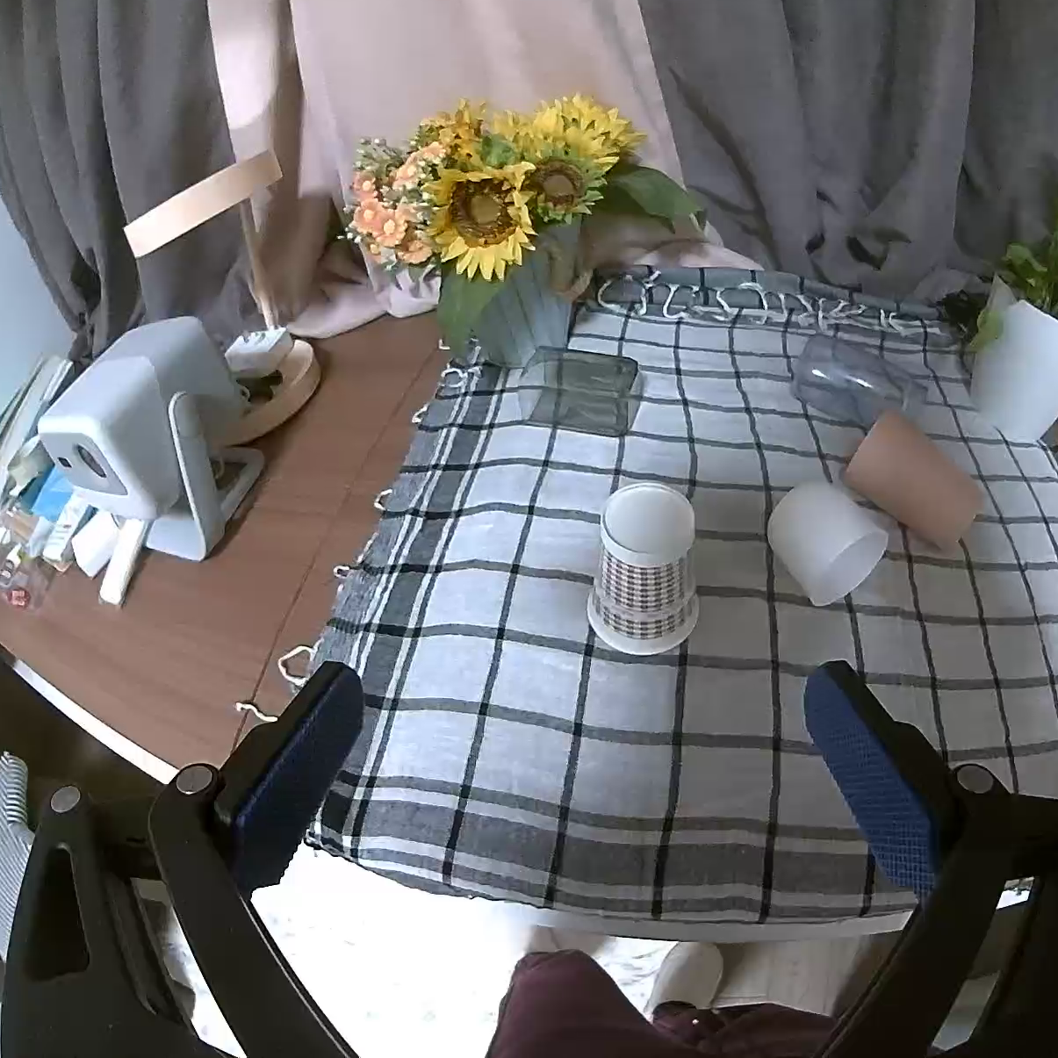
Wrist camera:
Scanning the image from right to left, is the tan cup near (x=895, y=469) passed before the checked paper cup near (x=641, y=608)?
1. yes 2. no
Answer:
1. yes
After img = np.flipud(img), which side of the checked paper cup near (x=641, y=608) is the frosted white cup near (x=826, y=540) on, right or left?
1. left 2. right
Answer:
2. right
